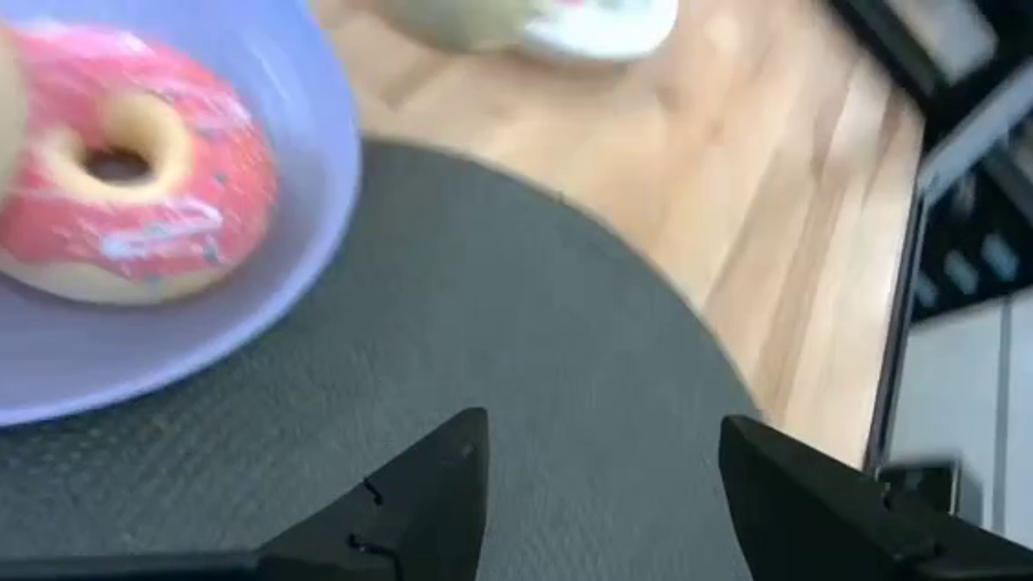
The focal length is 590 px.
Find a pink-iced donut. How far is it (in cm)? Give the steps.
Location: (97, 238)
Edge pixels: (109, 302), (161, 46)
Size in the image = sqrt((161 - 109)^2 + (302 - 46)^2) = 261 px
Actual size ≈ 7.6 cm
Distance from the camera = focal length * actual size / size in the image = 590 * 7.6 / 261 = 17.2 cm
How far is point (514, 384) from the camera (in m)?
0.262
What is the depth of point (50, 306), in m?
0.168
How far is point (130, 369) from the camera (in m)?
0.166
